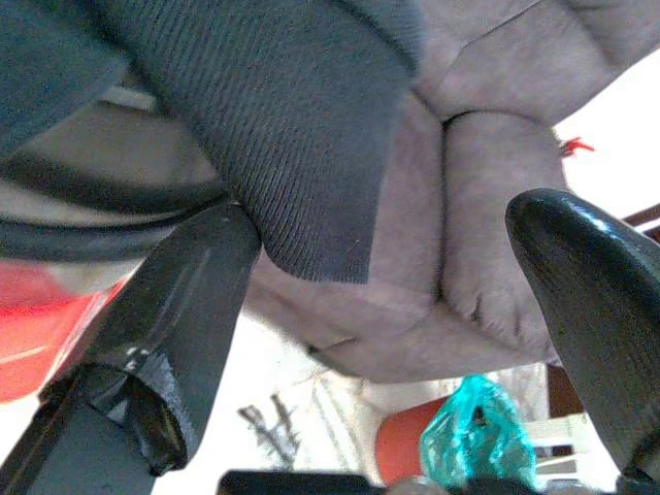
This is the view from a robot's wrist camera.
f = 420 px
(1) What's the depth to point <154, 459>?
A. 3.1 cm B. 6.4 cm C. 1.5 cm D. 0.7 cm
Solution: B
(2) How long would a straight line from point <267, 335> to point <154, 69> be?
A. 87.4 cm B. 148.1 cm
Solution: A
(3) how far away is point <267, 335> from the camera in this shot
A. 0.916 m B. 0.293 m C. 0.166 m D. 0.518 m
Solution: A
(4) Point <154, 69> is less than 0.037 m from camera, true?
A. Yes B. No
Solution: B
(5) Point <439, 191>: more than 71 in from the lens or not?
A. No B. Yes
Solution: A
